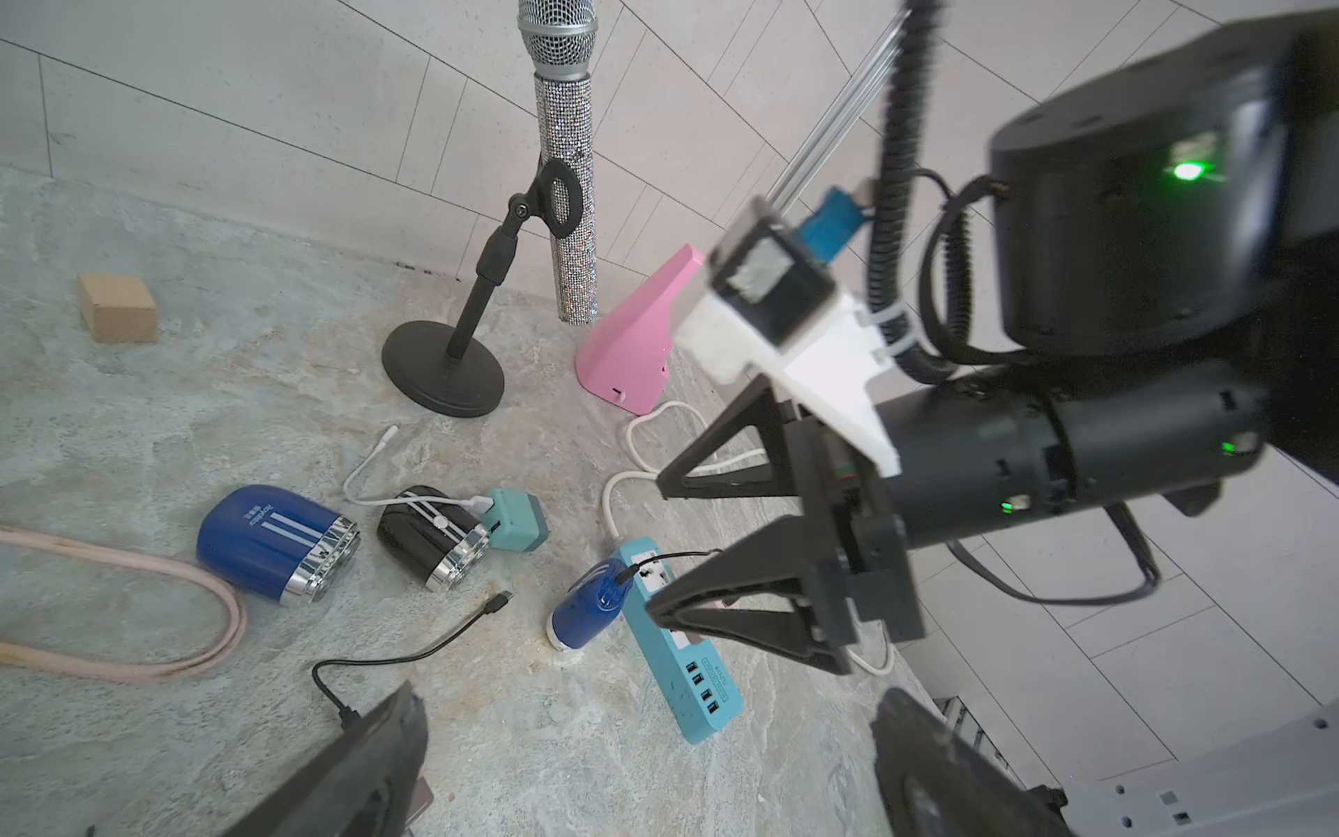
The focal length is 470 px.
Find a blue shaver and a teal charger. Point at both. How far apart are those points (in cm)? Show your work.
Blue shaver: pixel (272, 542), depth ~ 26.7 cm
Teal charger: pixel (513, 521), depth ~ 36.4 cm
Gap in the image plane ~ 10.9 cm
Depth gap = 36.4 - 26.7 = 9.7 cm
Total distance = sqrt(gap in the image plane**2 + depth gap**2) = sqrt(10.9**2 + 9.7**2) = 14.6 cm
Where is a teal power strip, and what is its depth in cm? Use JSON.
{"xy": [699, 690], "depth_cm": 38.2}
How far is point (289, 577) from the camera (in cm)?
26.3
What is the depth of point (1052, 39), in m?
0.624
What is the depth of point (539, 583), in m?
0.384
